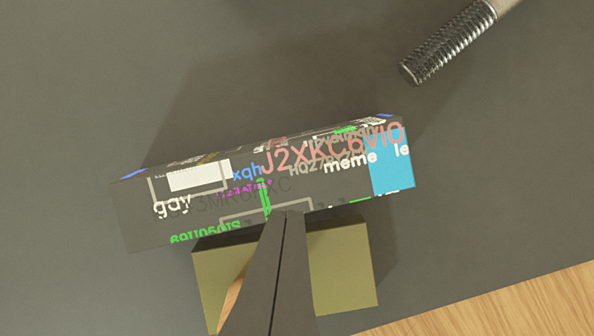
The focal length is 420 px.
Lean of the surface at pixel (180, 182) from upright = 90 deg
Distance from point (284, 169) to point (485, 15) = 124 mm
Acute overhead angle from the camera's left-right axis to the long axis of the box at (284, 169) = 13 deg
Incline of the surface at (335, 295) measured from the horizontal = 0 deg
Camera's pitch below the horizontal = 81 deg
